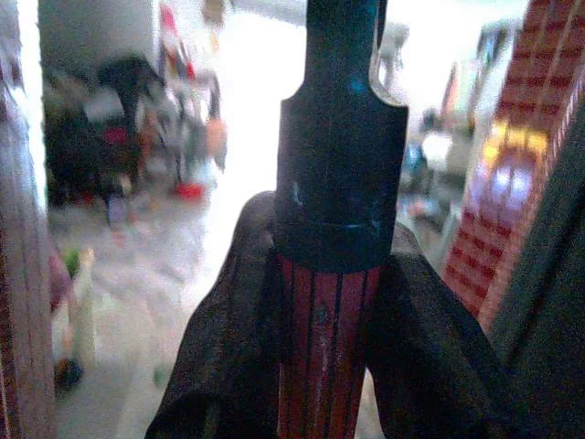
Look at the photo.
ok so the spot at (366, 206) and the spot at (546, 209), which one is further away from the camera in this shot

the spot at (546, 209)

ok so the spot at (62, 315) and the red handle located at (328, 347), which one is further away from the camera in this shot

the spot at (62, 315)

ok so the spot at (433, 298) and the spot at (551, 251), which one is further away from the camera in this shot

the spot at (551, 251)

